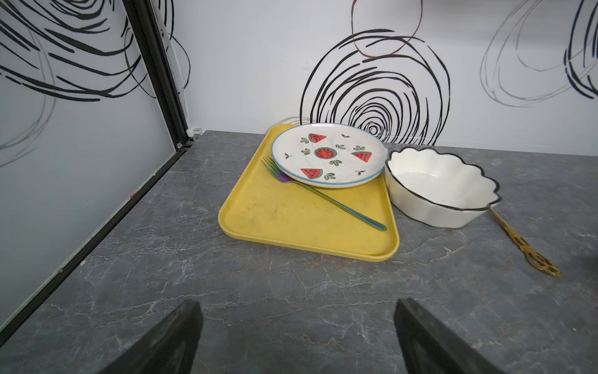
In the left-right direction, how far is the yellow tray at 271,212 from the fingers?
Left: 3.5 cm.

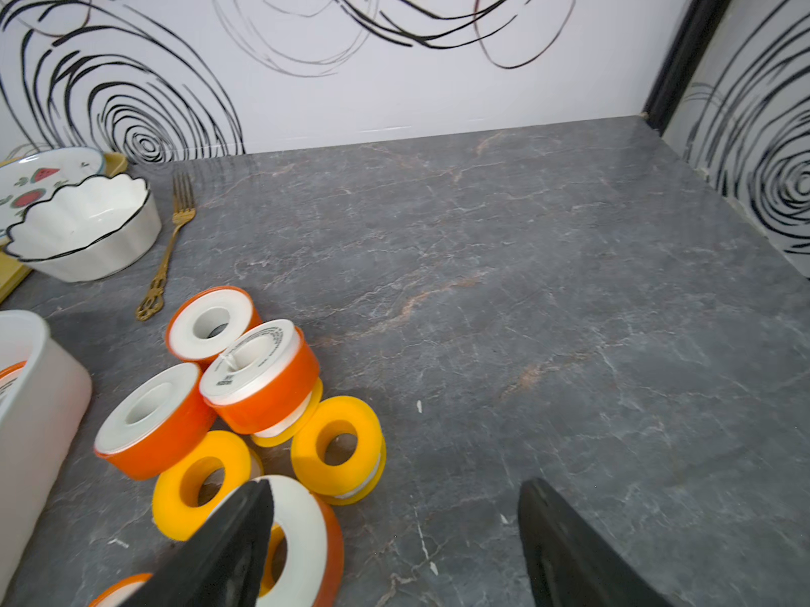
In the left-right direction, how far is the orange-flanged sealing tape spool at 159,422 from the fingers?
Left: 14.2 cm.

